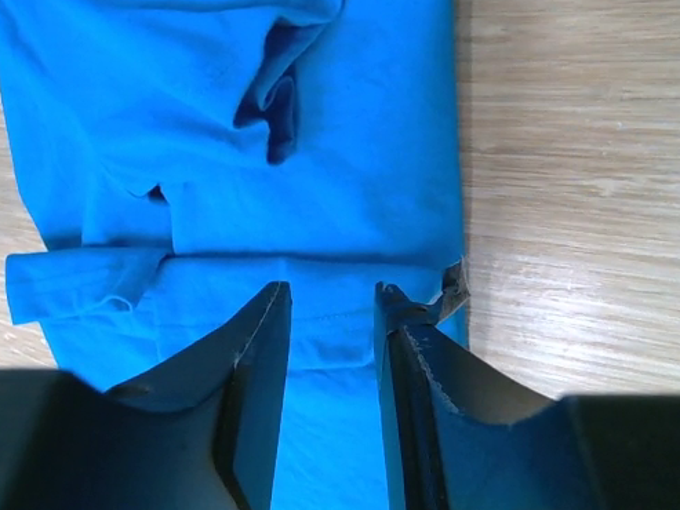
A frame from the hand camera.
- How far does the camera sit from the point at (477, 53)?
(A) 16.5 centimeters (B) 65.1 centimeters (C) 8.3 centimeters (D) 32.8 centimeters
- (A) 16.5 centimeters
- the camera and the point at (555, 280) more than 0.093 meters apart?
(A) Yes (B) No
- (A) Yes
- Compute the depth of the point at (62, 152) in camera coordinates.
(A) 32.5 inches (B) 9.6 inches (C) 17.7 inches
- (B) 9.6 inches
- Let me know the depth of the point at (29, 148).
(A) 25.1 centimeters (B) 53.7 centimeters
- (A) 25.1 centimeters
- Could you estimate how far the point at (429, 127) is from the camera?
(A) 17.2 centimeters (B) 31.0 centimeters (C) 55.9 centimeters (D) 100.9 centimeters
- (A) 17.2 centimeters
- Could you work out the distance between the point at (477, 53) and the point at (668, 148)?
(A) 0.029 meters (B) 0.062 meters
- (B) 0.062 meters
